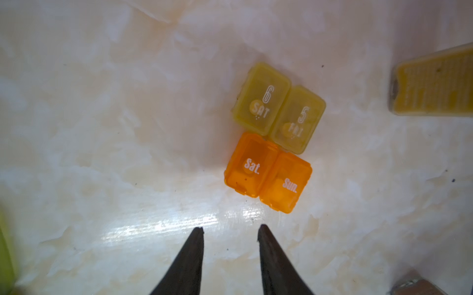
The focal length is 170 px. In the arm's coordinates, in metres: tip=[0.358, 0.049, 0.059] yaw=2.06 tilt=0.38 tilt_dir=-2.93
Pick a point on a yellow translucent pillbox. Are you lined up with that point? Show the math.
Yellow translucent pillbox: pixel (276, 106)
Going straight down, the gripper lands at: (226, 199)
Error right in the picture: about 0.035 m
Error up in the picture: about 0.073 m
Picture right, in the arm's axes = (cos(yaw), sin(yaw)) = (cos(2.06), sin(2.06)) = (-0.470, 0.883)
Picture up, in the arm's axes = (-sin(yaw), cos(yaw)) = (-0.883, -0.470)
Move = error right * picture right + error up * picture up = 0.035 * (-0.470, 0.883) + 0.073 * (-0.883, -0.470) = (-0.081, -0.003) m
Target = tip + move = (0.358, 0.049) + (-0.081, -0.003) = (0.277, 0.046) m
Length of the move = sqrt((-0.081)^2 + (-0.003)^2) = 0.081 m
Lined up (within 0.02 m)? 0.081 >= 0.02, so no
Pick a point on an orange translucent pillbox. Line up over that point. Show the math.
Orange translucent pillbox: pixel (268, 173)
Going straight down, the gripper lands at: (226, 199)
Error right in the picture: about 0.030 m
Error up in the picture: about 0.027 m
Picture right, in the arm's axes = (cos(yaw), sin(yaw)) = (cos(2.06), sin(2.06)) = (-0.470, 0.883)
Picture up, in the arm's axes = (-sin(yaw), cos(yaw)) = (-0.883, -0.470)
Move = error right * picture right + error up * picture up = 0.030 * (-0.470, 0.883) + 0.027 * (-0.883, -0.470) = (-0.038, 0.014) m
Target = tip + move = (0.358, 0.049) + (-0.038, 0.014) = (0.320, 0.063) m
Length of the move = sqrt((-0.038)^2 + 0.014^2) = 0.040 m
Lined up already (within 0.02 m)? 0.040 >= 0.02, so no
